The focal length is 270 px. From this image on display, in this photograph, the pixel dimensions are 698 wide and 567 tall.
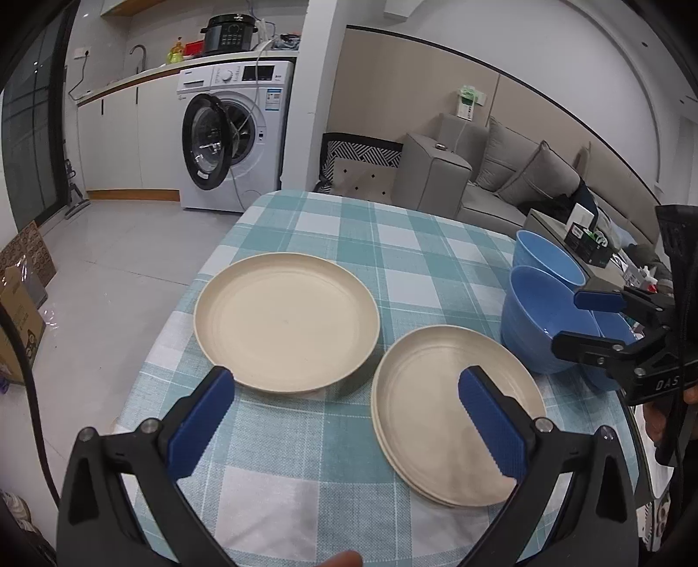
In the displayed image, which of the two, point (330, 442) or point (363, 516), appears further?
point (330, 442)

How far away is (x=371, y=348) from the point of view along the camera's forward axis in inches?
9.97

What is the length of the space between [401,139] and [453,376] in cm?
171.7

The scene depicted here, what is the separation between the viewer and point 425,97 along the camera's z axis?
1349 mm

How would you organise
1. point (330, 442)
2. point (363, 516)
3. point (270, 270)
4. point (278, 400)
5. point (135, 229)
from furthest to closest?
point (135, 229) → point (270, 270) → point (278, 400) → point (330, 442) → point (363, 516)

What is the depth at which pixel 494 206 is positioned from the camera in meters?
1.18

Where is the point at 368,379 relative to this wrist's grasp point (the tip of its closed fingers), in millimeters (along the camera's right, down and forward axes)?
(22, 55, 126)

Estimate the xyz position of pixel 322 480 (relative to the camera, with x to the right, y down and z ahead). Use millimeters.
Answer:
(-20, 152, 173)

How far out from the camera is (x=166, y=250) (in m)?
1.06

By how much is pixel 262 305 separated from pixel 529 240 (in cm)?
51.1

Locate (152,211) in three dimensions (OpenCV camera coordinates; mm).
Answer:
(-1228, -492, 1303)

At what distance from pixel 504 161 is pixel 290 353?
163.8 cm

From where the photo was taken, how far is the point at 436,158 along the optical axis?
0.93 meters

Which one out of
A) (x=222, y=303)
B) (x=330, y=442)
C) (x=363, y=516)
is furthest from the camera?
(x=222, y=303)

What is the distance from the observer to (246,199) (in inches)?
51.20

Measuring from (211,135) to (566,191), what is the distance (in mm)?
1953

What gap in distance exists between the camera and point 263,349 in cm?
26.0

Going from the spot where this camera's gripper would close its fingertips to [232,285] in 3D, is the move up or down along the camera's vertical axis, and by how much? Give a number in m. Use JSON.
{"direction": "up", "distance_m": 0.040}

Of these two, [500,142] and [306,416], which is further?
[500,142]

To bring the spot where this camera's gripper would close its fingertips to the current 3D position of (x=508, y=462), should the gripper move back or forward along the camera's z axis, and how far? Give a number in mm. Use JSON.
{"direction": "back", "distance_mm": 70}

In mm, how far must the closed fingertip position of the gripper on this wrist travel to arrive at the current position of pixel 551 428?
98

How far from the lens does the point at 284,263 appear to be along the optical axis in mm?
345

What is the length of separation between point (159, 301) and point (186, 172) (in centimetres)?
79.6

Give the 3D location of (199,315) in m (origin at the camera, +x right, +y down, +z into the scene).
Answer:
(-0.154, 0.027, 0.247)

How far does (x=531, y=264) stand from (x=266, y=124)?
1.22 meters

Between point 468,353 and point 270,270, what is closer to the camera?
point 468,353

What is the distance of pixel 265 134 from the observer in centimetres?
108.7
